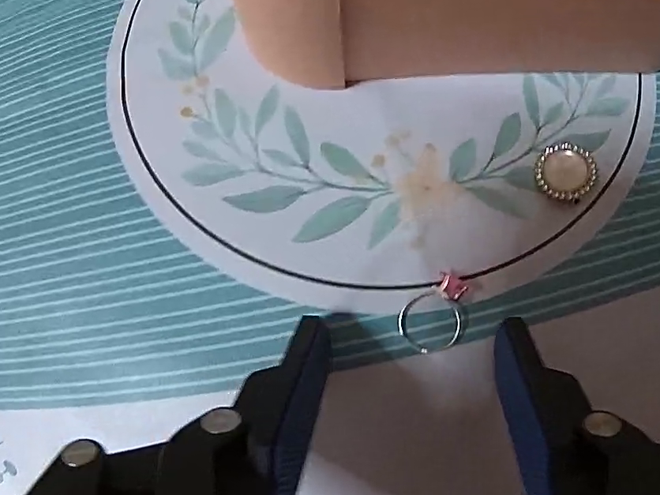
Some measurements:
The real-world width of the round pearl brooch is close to 0.8 inches.
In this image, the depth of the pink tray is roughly 5.5 inches.
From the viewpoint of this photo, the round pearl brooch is 5.7 inches away.
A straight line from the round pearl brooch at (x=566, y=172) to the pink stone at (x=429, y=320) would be 2.4 inches long.
